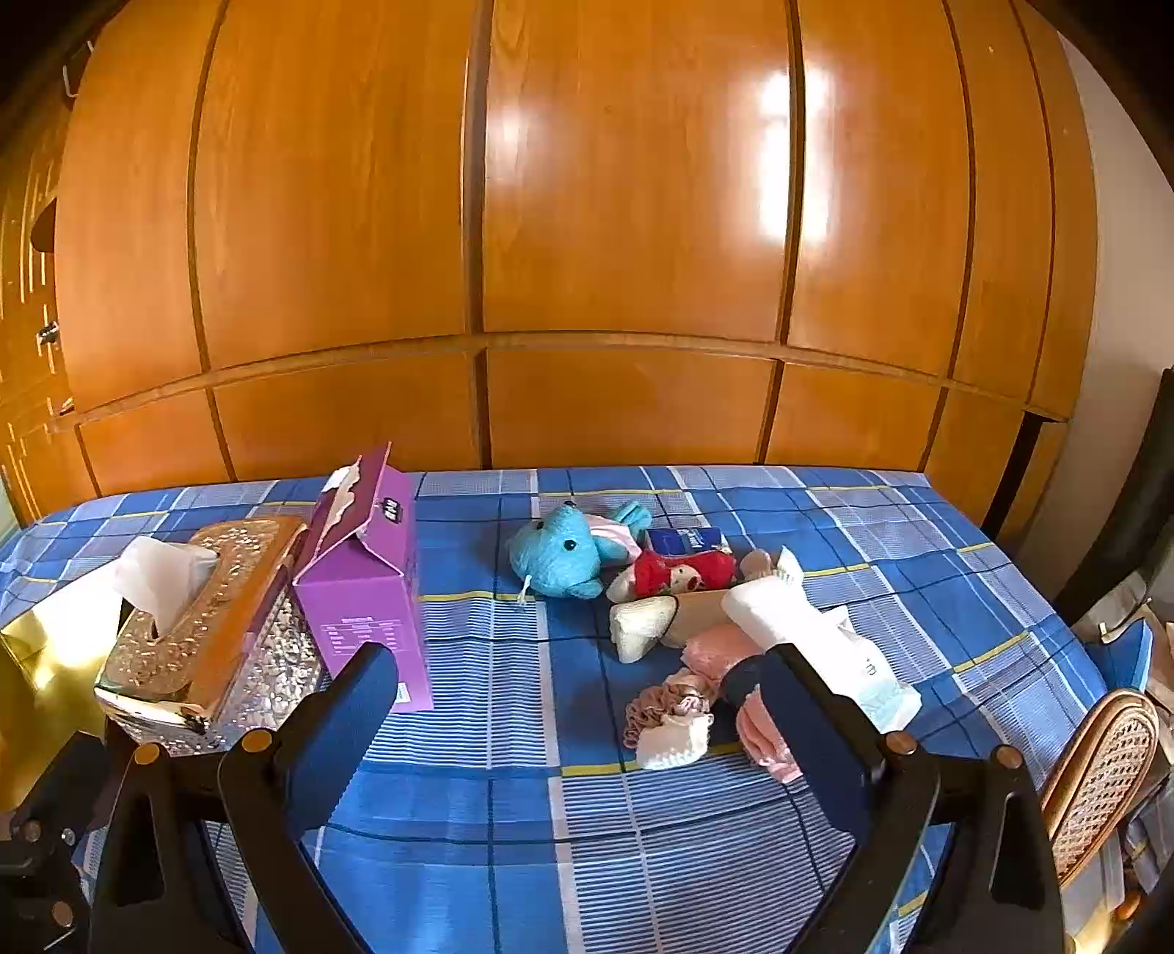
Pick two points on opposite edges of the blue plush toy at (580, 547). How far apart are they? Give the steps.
Real size ≈ 6.8 cm
Edges: (580, 511), (580, 598)
Size in the image = 598 - 511 = 87 px
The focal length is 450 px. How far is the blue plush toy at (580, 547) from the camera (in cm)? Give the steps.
Distance from the camera = focal length × real size / size in the image = 450 × 6.8 / 87 = 35.2 cm
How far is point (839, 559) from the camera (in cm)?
41.6
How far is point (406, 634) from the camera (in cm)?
22.4
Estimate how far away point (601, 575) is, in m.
0.36
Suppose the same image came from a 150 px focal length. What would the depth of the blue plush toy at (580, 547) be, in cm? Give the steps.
Distance from the camera = focal length × real size / size in the image = 150 × 6.8 / 87 = 11.7 cm
